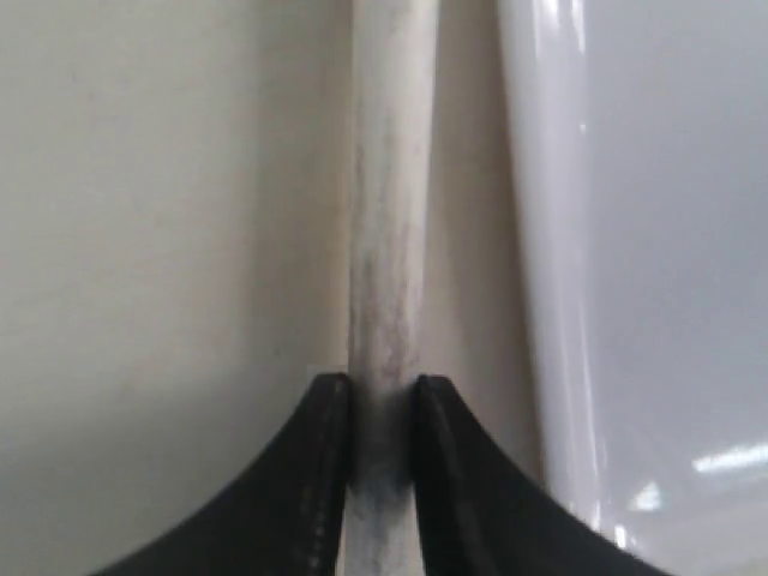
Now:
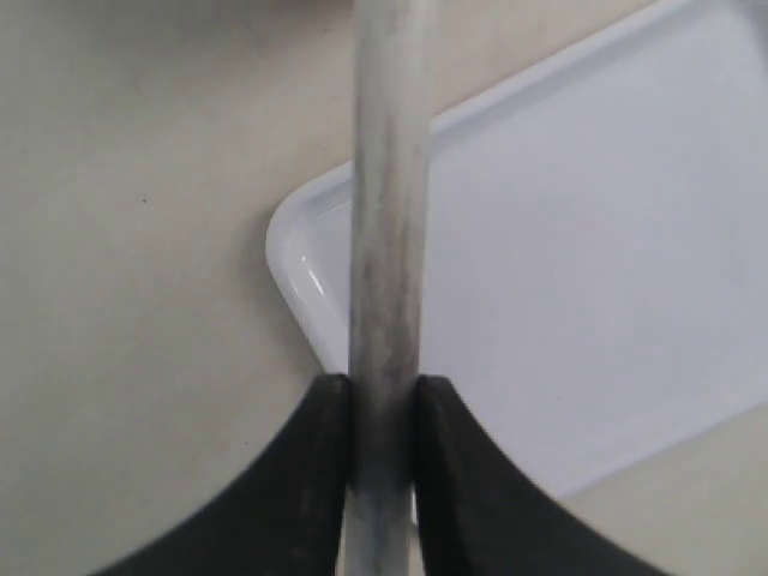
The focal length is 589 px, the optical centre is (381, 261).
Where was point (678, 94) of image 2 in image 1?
out of view
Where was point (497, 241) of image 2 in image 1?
out of view
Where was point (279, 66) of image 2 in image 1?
out of view
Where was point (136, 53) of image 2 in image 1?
out of view
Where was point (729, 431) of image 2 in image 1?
out of view
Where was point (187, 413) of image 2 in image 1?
[163, 255]
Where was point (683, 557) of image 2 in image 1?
out of view
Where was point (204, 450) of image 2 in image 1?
[181, 349]
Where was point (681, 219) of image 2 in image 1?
out of view
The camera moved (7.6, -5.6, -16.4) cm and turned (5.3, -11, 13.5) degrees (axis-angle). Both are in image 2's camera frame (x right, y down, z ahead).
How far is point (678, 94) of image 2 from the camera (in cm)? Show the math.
Match in image 1: out of view, so can't triangulate
Depth ≈ 26.8 cm
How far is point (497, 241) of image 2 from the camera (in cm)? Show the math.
Match in image 1: out of view, so can't triangulate
Depth ≈ 27.7 cm
